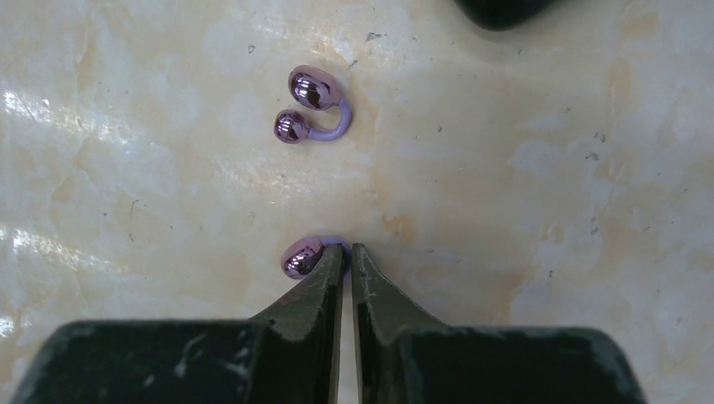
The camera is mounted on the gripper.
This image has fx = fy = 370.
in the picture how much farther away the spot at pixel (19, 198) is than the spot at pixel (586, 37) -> Looks like 0.053 m.
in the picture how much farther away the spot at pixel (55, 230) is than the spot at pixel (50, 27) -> Looks like 0.027 m.
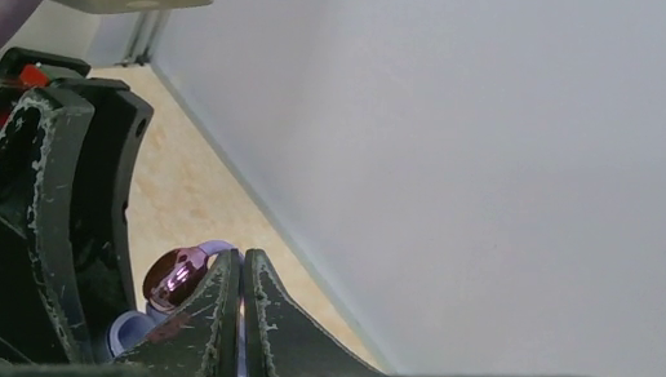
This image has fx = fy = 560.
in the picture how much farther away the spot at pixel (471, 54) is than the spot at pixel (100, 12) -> Looks like 0.408 m.
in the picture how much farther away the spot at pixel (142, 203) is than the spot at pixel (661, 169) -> Looks like 0.121 m.
